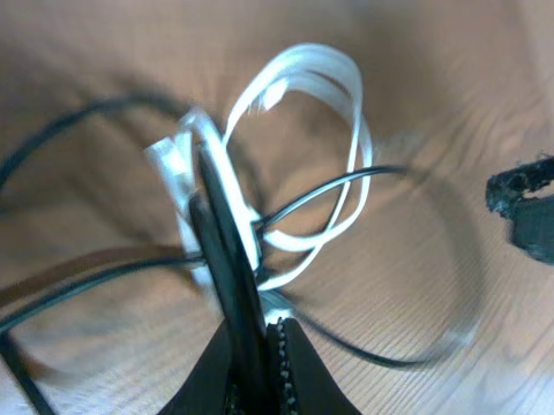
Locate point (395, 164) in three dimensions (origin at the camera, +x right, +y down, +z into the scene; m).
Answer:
(0.094, -0.035, 0.305)

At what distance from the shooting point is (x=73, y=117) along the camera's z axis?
5.86 inches

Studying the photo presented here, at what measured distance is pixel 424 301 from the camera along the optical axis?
30.3 centimetres

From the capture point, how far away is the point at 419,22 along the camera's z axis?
375mm

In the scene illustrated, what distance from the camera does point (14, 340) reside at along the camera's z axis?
12.5cm

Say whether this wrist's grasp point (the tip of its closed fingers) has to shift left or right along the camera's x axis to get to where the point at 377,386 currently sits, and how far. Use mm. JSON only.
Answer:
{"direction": "right", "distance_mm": 72}

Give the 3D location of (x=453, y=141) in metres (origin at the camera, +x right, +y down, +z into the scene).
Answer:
(0.176, -0.067, 0.382)

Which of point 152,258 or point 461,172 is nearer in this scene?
point 152,258

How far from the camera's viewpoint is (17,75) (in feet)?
0.45

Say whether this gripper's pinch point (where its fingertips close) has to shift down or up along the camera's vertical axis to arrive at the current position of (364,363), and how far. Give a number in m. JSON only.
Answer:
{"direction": "down", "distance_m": 0.068}

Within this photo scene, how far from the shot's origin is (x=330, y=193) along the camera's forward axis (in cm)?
24.7

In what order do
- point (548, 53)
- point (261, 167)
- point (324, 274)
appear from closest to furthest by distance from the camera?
point (261, 167) < point (324, 274) < point (548, 53)

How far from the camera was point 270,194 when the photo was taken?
213 mm

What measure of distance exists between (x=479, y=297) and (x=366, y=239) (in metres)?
0.18

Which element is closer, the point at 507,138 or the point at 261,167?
the point at 261,167

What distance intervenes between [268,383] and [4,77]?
0.14 m

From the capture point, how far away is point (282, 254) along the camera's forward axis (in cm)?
21.2

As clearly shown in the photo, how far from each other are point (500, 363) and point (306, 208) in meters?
0.30

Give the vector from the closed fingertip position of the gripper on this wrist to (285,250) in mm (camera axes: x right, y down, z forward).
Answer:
(10, -9, 119)

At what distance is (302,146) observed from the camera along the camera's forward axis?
23.6 cm

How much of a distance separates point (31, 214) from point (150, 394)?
0.09 meters

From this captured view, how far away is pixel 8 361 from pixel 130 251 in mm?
56

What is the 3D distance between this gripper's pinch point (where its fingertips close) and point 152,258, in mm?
84

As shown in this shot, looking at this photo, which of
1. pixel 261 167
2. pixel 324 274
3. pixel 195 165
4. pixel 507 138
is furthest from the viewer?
pixel 507 138

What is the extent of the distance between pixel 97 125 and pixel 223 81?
7.5 cm

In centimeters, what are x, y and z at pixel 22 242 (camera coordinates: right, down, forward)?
(-9.2, 1.3, 13.1)

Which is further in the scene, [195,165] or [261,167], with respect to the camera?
[261,167]
